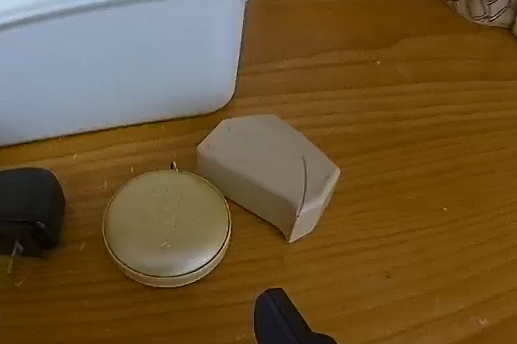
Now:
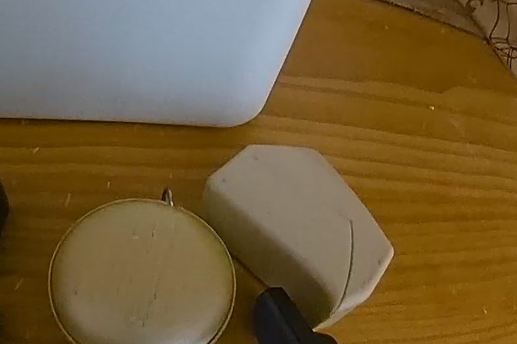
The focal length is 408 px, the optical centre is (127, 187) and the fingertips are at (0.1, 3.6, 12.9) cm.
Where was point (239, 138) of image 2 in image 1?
[219, 118]
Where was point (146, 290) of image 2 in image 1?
[169, 228]
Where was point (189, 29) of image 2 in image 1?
[162, 52]
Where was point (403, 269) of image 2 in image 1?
[361, 188]
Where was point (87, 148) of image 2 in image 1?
[112, 148]
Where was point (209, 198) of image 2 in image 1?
[201, 160]
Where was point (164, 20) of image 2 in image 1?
[143, 50]
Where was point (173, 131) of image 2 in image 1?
[171, 123]
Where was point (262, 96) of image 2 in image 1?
[230, 86]
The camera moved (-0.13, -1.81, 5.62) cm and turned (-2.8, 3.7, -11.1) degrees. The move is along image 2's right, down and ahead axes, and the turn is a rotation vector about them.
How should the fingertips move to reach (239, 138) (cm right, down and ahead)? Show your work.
Match in image 1: (219, 118)
Lens distortion: small
Corrected for the turn = (219, 118) rotated by (2.8, -3.7, 11.1) degrees = (206, 115)
Parallax in x = 206 - 239 = -33 px
Pixels from centre = 206 - 127 = 79 px
Depth = (focal length * move right - pixels from centre * move ahead) / parallax = (408 * (-0.13) - 79 * 5.62) / (-33) = (-53.04 - 443.98) / (-33) = -497.02 / (-33) = 15.1 cm
Right of the camera: about 4.3 cm
Down from the camera: about -1.9 cm
From the fingertips = (right, down, depth) - fingertips = (4.3, -1.9, 15.1) - (0.1, 3.6, 12.9) = (4.2, -5.5, 2.2) cm
If I closed now, would that point be between the fingertips? no
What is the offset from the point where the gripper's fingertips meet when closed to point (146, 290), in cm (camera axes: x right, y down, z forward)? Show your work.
Match in image 1: (169, 228)
Lens distortion: small
Corrected for the turn = (169, 228) rotated by (2.8, -3.7, 11.1) degrees = (136, 213)
Parallax in y = 213 - 290 = -77 px
Pixels from centre = 213 - 187 = 26 px
Depth = (focal length * move down - pixels from centre * move ahead) / parallax = (408 * (-1.81) - 26 * 5.62) / (-77) = (-738.48 - 146.12) / (-77) = -884.6 / (-77) = 11.5 cm
Right of the camera = (x - centre x) * depth / focal length = (146 - 127) * 11.5 / 408 = 0.5 cm
Down from the camera = (y - centre y) * depth / focal length = (290 - 187) * 11.5 / 408 = 2.9 cm
From the fingertips = (right, down, depth) - fingertips = (0.5, 2.9, 11.5) - (0.1, 3.6, 12.9) = (0.4, -0.7, -1.4) cm
If I closed now, would that point be between the fingertips? yes
